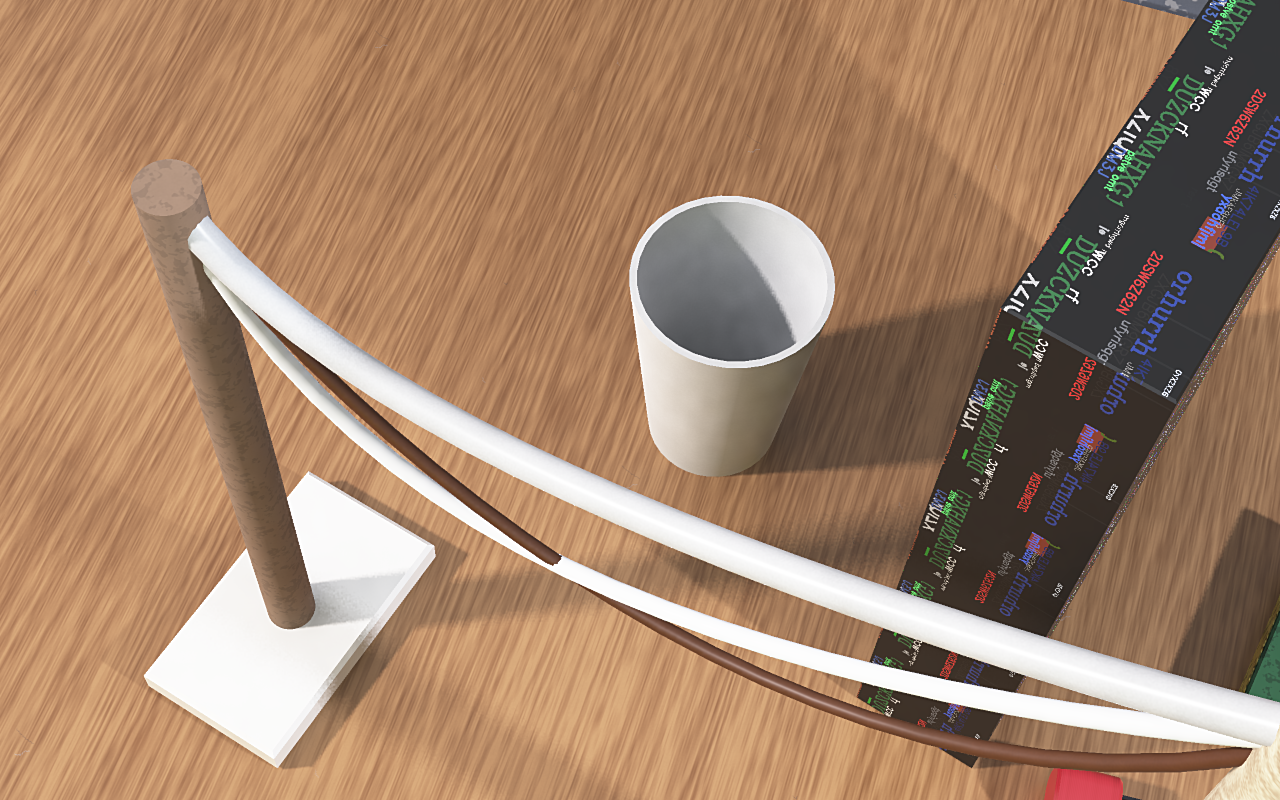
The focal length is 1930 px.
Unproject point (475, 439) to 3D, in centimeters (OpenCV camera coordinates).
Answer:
(-4.7, 1.1, 55.0)

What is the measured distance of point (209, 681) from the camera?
77.7 centimetres

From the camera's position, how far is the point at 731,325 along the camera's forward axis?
2.778 feet

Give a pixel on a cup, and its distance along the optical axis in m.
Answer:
(725, 310), 0.839 m

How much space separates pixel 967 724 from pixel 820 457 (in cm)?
15.0

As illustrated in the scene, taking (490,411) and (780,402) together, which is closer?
(780,402)

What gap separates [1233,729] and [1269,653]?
378 mm

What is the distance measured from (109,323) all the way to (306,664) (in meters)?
0.20

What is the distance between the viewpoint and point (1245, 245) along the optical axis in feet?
1.81

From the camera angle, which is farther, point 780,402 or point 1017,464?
point 780,402

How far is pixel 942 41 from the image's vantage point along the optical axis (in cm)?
97.7

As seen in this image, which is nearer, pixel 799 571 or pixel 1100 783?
pixel 799 571

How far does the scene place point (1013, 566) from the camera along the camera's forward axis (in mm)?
643

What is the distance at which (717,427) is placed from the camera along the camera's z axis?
798 mm

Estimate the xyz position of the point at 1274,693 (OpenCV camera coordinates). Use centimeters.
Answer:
(25.7, 11.9, 78.1)

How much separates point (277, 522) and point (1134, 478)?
315 millimetres

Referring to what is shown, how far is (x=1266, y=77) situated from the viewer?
583 mm

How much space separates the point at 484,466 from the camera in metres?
0.85
